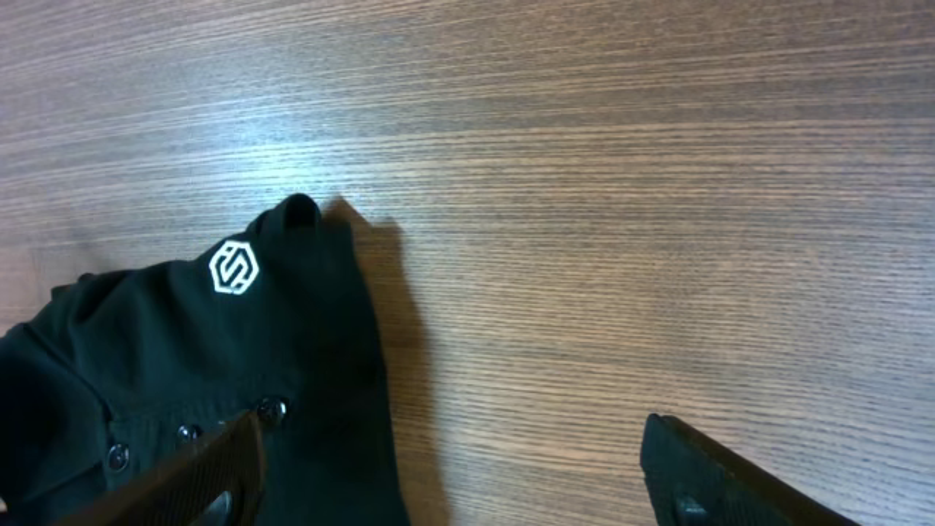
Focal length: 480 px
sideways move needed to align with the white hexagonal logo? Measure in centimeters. 10.4 cm to the left
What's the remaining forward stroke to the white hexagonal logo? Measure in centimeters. approx. 11.7 cm
